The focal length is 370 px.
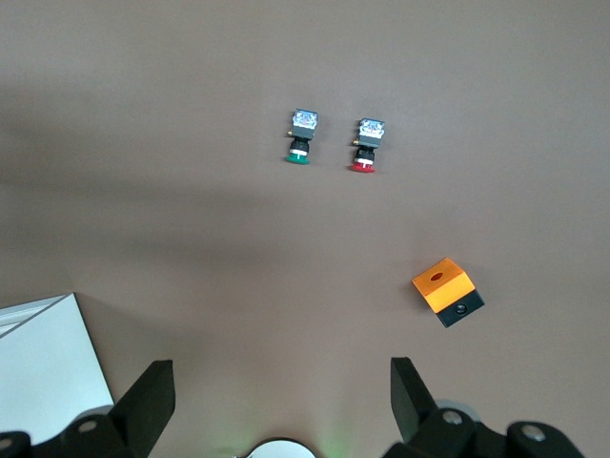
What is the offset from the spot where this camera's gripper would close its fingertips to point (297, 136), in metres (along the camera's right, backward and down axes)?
(-0.004, -0.399, -0.202)

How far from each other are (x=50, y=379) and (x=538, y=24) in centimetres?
89.8

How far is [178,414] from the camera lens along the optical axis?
70.1cm

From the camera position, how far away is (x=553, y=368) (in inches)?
26.34

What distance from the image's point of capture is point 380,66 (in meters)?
0.555

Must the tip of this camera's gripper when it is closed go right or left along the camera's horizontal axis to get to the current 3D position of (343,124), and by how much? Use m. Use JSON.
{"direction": "right", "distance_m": 0.067}

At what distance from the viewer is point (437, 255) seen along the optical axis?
24.50 inches

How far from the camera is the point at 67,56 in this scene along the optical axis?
21.92 inches

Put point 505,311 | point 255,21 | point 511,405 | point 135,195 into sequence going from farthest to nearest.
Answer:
point 511,405 → point 505,311 → point 135,195 → point 255,21

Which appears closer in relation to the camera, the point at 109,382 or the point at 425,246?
the point at 425,246

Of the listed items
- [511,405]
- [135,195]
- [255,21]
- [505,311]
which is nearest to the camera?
[255,21]

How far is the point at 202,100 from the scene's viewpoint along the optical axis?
56.9 cm

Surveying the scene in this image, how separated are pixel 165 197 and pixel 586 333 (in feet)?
2.529

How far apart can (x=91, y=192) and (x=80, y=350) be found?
27.2 cm

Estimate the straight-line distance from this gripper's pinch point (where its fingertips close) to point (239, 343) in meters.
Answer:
0.533

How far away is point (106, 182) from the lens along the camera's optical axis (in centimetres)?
60.0

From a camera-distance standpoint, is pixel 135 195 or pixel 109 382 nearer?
pixel 135 195

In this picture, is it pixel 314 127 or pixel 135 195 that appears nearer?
pixel 314 127

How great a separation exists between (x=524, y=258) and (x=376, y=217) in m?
0.264

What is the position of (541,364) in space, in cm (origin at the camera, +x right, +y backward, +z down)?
(42.8, -66.7, 24.4)

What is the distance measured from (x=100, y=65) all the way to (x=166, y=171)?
7.23 inches

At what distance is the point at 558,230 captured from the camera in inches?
23.97

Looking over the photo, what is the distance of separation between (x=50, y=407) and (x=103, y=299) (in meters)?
0.178

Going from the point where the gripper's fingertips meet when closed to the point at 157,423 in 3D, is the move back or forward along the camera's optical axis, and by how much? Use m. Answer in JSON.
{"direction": "back", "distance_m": 0.030}

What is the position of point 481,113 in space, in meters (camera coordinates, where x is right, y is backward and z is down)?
(0.271, -0.568, -0.182)

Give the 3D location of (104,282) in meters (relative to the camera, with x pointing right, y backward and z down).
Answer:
(-0.354, -0.639, 0.091)

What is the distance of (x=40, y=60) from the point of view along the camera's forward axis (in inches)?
22.00
